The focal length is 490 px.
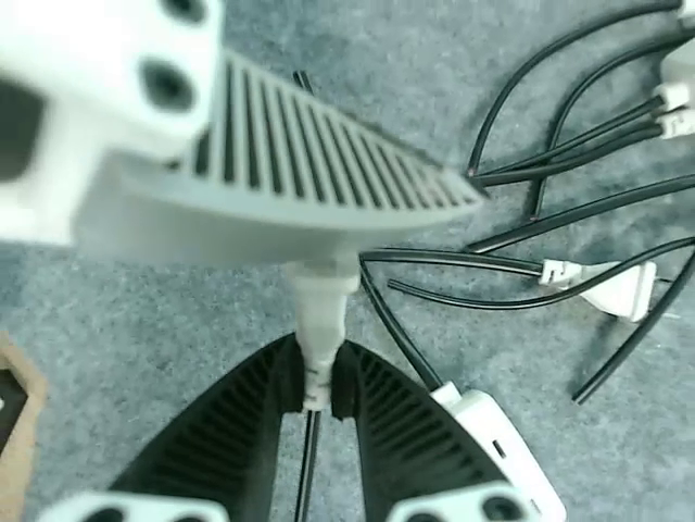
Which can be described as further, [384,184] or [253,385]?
[253,385]

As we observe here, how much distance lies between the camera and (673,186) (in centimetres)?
18.5

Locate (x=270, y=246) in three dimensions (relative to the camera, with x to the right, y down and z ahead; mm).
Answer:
(-12, -2, 66)

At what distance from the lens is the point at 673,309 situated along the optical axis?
19.0cm

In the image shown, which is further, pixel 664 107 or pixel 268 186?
pixel 664 107

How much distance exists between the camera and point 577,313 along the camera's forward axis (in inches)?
7.41

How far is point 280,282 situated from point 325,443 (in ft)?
0.198

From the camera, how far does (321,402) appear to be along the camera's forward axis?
0.121 m

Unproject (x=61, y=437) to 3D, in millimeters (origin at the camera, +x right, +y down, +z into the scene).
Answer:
(-104, 61, 170)

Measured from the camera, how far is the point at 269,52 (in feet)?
0.635

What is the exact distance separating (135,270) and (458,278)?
12.0 centimetres

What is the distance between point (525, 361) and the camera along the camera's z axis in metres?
0.185

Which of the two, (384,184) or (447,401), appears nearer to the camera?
(384,184)

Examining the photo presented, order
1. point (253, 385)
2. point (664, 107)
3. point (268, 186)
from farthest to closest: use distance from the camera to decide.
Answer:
point (664, 107), point (253, 385), point (268, 186)

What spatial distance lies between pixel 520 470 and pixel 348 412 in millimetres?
78

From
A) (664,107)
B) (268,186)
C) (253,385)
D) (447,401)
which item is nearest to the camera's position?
(268,186)

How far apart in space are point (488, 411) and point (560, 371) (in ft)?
0.127

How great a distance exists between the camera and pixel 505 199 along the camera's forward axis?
19.2 cm

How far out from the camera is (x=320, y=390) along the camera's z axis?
0.120m

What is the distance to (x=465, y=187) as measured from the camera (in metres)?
0.087

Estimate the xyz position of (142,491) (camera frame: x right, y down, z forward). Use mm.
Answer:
(-34, 35, 76)

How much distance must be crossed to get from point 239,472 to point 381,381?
1.45 inches
